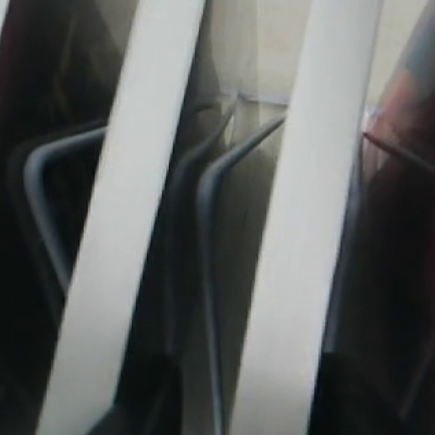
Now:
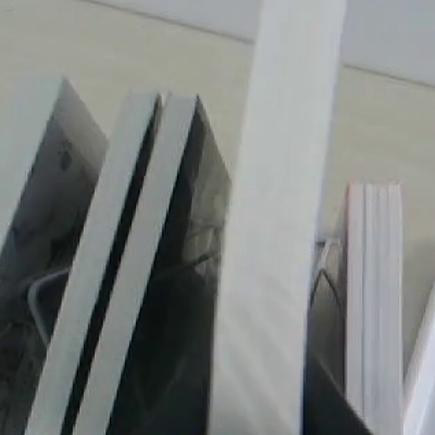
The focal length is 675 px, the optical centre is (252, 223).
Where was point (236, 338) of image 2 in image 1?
moved
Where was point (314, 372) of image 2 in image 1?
on the gripper
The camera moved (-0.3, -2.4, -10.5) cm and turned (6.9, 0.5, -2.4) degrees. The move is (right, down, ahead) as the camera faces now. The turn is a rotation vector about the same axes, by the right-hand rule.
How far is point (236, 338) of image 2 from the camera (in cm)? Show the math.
Same point in image 1: it moved, so can't triangulate
Depth by eye ≈ 8.4 cm
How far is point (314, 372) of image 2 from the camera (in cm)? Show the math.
Same point in image 1: it moves with the camera, so can't triangulate
Depth by eye ≈ 10.8 cm
